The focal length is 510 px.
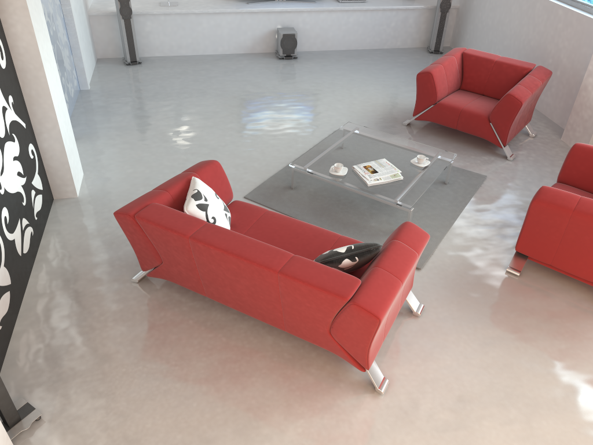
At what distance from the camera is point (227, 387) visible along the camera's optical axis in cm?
301

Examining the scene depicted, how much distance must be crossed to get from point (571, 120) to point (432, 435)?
4.25 meters

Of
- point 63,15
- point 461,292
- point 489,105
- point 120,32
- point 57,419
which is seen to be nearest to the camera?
point 57,419

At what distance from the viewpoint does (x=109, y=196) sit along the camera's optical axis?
4.57m

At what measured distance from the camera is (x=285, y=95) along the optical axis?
21.4 ft

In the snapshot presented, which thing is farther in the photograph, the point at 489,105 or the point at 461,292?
the point at 489,105

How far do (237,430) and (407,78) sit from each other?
5706mm

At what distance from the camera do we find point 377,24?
26.1ft

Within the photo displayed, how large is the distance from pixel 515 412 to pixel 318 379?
113 cm

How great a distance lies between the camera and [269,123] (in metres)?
5.88

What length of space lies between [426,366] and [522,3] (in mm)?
5375

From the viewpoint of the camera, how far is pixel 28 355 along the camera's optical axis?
10.3 ft

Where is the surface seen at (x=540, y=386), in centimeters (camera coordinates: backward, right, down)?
(-308, 146, 99)

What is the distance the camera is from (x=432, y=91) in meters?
5.52

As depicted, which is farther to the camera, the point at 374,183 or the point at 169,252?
the point at 374,183

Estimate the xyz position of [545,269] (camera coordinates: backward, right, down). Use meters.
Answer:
(-3.96, 1.92, 0.36)

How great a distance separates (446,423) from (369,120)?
12.8ft

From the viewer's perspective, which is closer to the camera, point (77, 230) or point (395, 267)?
point (395, 267)

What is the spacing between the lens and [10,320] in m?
3.27

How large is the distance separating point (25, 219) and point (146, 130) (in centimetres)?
217

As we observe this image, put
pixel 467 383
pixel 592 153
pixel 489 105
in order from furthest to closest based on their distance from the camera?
pixel 489 105 → pixel 592 153 → pixel 467 383

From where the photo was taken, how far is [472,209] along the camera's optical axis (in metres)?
4.59

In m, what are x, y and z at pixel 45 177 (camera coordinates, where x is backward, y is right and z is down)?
(-4.32, -2.11, -0.38)
